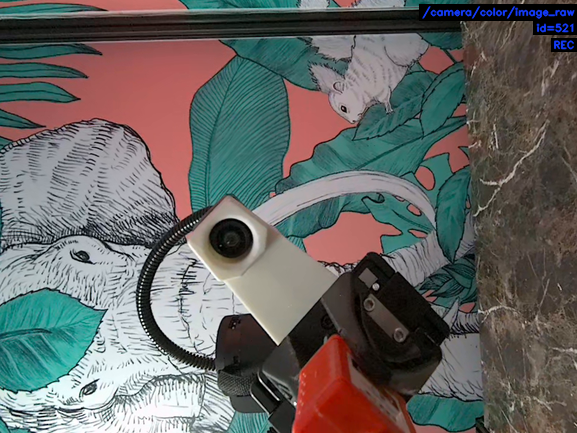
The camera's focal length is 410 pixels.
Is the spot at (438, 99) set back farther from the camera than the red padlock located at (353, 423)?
Yes.
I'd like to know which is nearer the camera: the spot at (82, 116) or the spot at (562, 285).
The spot at (562, 285).
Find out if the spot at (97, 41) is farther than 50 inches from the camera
No.
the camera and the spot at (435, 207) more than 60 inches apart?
No.
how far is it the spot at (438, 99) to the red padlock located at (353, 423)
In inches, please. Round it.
30 inches.
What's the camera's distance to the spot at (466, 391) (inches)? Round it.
28 inches.
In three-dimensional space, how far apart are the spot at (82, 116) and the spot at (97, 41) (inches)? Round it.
6 inches.
